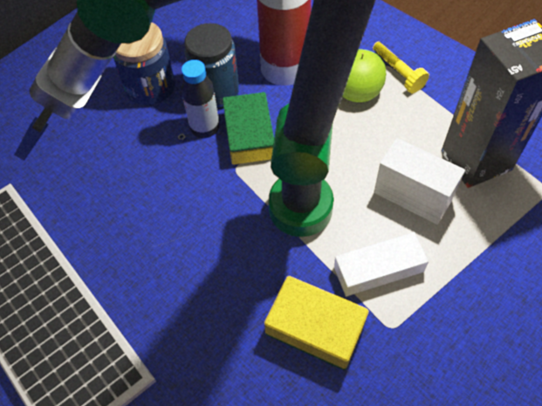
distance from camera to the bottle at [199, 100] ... 82.7 centimeters
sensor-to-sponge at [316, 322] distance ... 70.8 centimeters
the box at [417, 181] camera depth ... 76.3 centimeters
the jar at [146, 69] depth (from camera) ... 86.4 centimeters
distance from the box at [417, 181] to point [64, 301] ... 46.4 centimeters
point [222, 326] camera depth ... 74.9 centimeters
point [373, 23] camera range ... 101.1 centimeters
